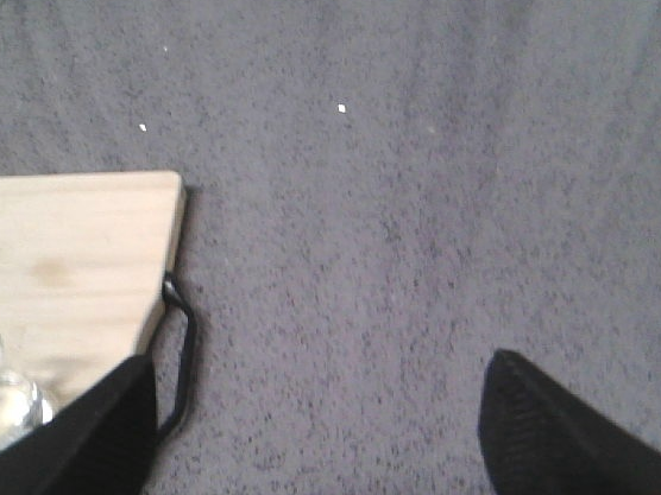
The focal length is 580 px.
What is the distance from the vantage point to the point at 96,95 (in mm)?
469

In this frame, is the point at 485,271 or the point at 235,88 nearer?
the point at 485,271

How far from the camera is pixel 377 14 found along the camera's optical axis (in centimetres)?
54.3

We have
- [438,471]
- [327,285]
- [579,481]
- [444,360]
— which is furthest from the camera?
[327,285]

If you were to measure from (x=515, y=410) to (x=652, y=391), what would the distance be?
0.234 m

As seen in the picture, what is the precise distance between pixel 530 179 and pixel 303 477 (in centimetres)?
24.4

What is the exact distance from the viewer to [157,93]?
470mm

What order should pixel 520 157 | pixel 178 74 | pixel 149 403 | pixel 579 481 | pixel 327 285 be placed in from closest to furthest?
pixel 579 481
pixel 149 403
pixel 327 285
pixel 520 157
pixel 178 74

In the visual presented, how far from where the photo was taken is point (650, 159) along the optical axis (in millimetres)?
403

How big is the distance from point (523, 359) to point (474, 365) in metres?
0.199

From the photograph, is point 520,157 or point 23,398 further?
point 520,157

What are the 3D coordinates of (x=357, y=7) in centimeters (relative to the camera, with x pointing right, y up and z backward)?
(2.5, 22.9, -55.2)

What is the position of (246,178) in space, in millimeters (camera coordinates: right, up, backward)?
(-58, 48, -400)

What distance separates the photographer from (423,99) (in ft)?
1.497

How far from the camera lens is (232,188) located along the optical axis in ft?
1.292

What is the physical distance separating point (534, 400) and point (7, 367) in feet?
0.903

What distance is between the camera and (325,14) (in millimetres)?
545

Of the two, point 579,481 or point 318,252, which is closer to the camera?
point 579,481

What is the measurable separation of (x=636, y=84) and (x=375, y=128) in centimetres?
21.3

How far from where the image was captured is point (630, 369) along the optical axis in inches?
11.82

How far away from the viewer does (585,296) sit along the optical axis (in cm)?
33.0

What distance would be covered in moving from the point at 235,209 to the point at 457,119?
0.183 metres

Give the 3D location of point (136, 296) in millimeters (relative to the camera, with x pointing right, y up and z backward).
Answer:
(-105, -26, -315)
